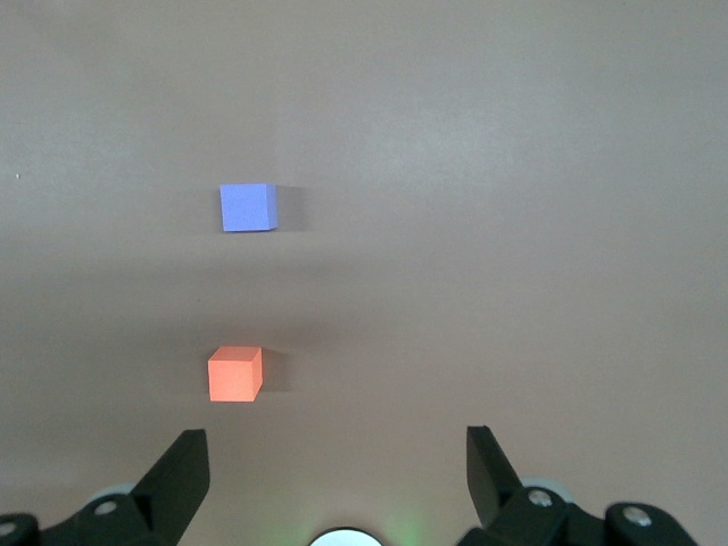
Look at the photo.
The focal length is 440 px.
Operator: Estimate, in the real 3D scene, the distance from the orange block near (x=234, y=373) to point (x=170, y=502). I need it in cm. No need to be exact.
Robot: 51
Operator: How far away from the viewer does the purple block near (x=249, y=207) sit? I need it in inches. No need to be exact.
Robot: 22
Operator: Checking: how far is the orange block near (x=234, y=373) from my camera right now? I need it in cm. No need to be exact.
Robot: 61
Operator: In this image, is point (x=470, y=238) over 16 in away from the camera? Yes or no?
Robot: yes
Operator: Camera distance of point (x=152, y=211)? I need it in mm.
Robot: 631
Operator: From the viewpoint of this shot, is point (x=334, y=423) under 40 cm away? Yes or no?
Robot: no
